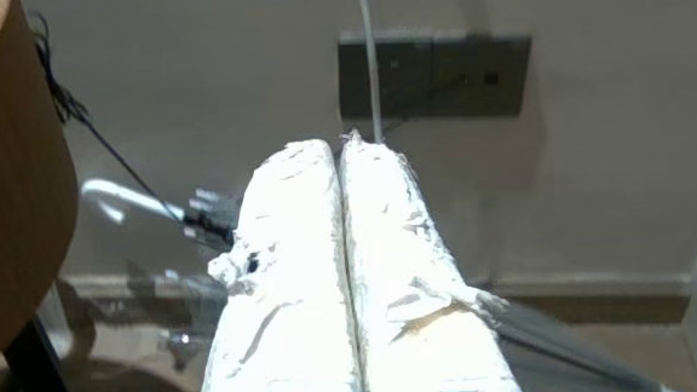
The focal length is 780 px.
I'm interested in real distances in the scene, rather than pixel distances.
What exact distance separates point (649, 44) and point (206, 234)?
479mm

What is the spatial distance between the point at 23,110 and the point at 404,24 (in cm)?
38.7

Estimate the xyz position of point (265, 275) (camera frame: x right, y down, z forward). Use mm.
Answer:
(-9, 9, 84)

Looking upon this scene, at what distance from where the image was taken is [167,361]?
963mm

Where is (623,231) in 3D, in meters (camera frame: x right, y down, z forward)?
(0.302, 0.041, 0.900)

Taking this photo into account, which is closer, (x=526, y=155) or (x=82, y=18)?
(x=82, y=18)

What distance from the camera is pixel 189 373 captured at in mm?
955

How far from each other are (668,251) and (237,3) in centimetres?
56.3

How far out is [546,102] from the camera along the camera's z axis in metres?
0.78

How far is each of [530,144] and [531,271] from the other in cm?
20.2

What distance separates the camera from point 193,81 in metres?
0.76

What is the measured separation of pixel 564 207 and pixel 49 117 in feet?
1.92

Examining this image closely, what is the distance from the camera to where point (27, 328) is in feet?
1.61

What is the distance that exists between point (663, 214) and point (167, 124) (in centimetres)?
54.4

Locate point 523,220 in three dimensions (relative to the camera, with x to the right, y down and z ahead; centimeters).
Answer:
(19.0, 2.9, 89.3)

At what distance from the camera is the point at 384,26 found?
71.9 centimetres

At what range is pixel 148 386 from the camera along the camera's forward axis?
3.073 ft

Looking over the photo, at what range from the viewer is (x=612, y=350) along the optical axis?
0.96 meters

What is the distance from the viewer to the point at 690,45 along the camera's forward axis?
2.403 feet

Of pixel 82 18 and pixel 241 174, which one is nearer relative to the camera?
pixel 82 18
